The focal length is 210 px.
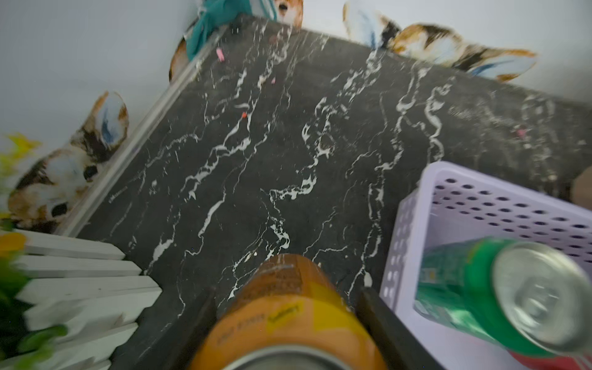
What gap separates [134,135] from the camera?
34.3cm

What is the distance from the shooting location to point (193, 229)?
25.1 cm

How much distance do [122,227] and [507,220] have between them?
0.427 meters

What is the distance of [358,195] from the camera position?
26.4 centimetres

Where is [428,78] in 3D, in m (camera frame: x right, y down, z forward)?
(0.207, -0.156, 0.329)

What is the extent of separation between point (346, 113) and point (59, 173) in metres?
0.411

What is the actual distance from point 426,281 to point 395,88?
26.4cm

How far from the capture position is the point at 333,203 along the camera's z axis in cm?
26.1

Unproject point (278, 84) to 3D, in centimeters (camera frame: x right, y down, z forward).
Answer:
(-2.9, -15.1, 32.8)

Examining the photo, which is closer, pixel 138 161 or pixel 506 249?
pixel 506 249

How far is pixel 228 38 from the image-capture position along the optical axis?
0.365m

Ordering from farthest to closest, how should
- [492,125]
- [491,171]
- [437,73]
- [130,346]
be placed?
[437,73]
[492,125]
[491,171]
[130,346]

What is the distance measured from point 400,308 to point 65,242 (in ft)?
0.950

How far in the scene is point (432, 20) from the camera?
31.9cm

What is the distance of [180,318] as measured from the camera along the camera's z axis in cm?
7.0

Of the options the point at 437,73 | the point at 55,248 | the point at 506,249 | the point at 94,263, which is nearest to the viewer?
the point at 506,249

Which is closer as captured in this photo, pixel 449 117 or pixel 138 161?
pixel 138 161

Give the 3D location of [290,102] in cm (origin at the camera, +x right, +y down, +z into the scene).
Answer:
(-0.9, -11.9, 31.5)

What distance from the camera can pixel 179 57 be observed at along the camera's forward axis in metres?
0.387

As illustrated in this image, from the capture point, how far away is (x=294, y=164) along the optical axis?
0.918 ft

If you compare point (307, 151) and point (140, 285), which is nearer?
point (140, 285)

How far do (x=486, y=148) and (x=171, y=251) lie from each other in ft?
1.384

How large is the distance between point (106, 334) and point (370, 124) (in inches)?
14.43
